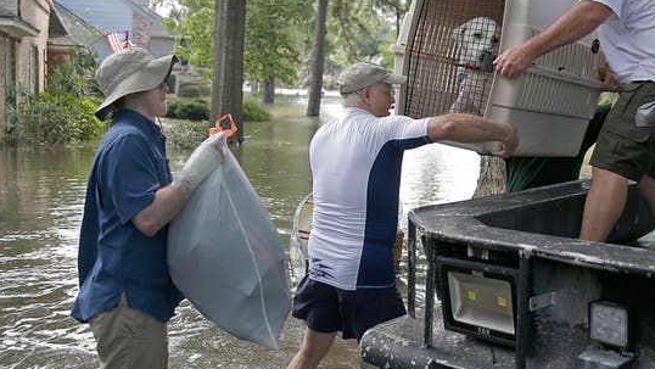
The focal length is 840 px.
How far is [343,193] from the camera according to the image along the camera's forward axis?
4.15m

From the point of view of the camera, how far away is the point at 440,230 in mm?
2768

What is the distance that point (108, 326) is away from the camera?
131 inches

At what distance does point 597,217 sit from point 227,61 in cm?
1753

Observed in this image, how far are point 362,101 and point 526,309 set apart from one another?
6.35ft

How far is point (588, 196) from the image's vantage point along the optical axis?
350cm

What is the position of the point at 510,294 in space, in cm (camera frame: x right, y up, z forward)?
(57, -34, 263)

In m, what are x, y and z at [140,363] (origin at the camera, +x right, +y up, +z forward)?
(-0.74, -0.71, 3.38)

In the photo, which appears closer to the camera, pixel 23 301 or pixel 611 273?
pixel 611 273

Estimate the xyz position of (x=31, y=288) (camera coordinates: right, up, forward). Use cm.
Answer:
(-251, -87, 721)

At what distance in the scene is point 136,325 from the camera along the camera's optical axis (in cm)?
334

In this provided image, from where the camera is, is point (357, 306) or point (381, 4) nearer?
point (357, 306)

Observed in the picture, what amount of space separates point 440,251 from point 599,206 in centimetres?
98

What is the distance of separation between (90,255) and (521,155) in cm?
219

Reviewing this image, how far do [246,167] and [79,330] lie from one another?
10.7m

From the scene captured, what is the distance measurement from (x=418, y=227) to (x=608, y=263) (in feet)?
2.45

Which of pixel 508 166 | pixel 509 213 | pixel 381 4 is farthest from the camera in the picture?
pixel 381 4

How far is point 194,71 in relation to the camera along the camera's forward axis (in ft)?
172

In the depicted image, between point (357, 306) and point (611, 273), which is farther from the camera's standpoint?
point (357, 306)

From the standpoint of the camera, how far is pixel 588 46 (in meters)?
4.34

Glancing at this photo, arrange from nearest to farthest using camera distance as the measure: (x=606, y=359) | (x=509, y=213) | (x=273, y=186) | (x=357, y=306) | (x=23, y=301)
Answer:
(x=606, y=359) → (x=509, y=213) → (x=357, y=306) → (x=23, y=301) → (x=273, y=186)

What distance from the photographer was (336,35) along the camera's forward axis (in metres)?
48.7

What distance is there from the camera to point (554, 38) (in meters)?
3.47
